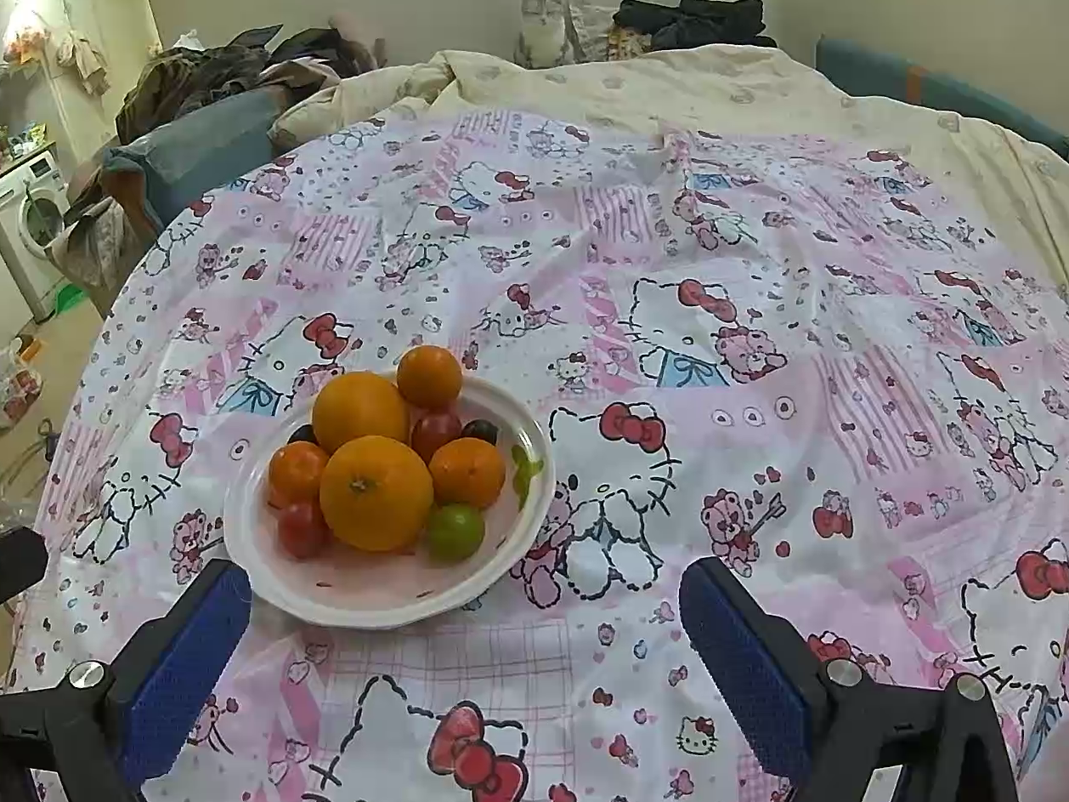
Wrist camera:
Q1. If the small orange at x=468, y=468 should be pushed toward the cherry tomato at x=303, y=530, do the fingers go on its right or left side in the camera image?
a) right
b) left
A1. a

Q2. Is the cherry tomato at x=303, y=530 lost if only the right half of the frame is kept?
a) yes
b) no
A2. a

